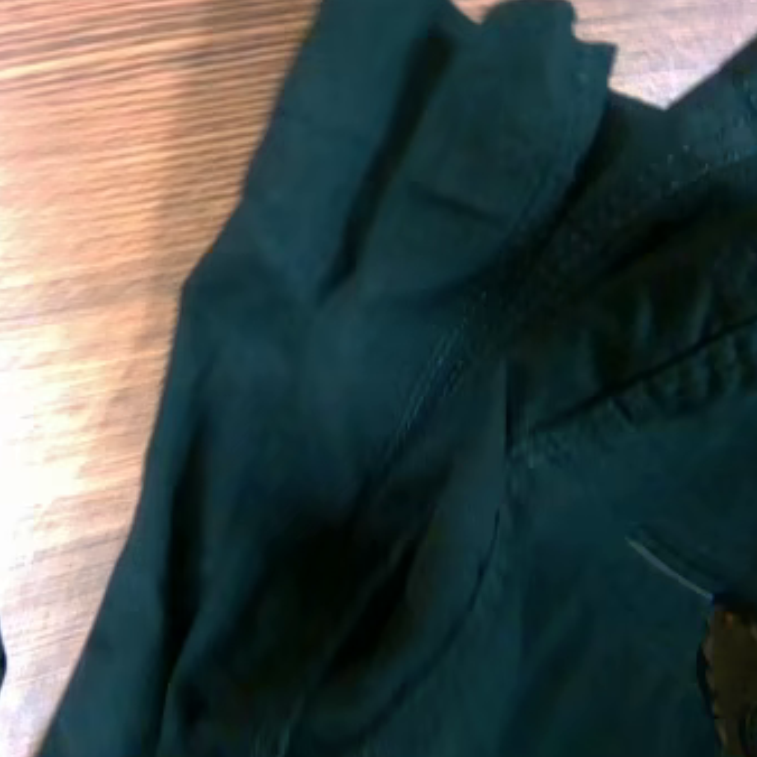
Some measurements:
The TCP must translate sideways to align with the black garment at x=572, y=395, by 0.053 m right.
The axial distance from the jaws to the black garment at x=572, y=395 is 0.087 m.
